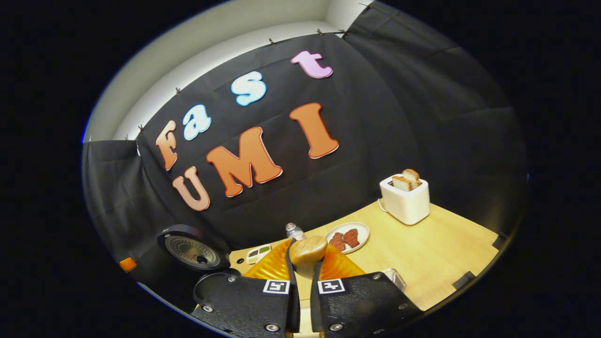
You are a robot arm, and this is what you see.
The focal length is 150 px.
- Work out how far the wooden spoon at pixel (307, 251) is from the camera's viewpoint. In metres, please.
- 0.098 metres.
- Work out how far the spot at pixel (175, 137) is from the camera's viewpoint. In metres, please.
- 0.721 metres.
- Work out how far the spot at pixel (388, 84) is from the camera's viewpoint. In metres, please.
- 0.664 metres.
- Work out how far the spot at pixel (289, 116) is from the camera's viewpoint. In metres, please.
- 0.737 metres.
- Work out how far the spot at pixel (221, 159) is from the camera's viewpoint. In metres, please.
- 0.747 metres.
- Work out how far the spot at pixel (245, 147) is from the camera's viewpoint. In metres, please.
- 0.746 metres.
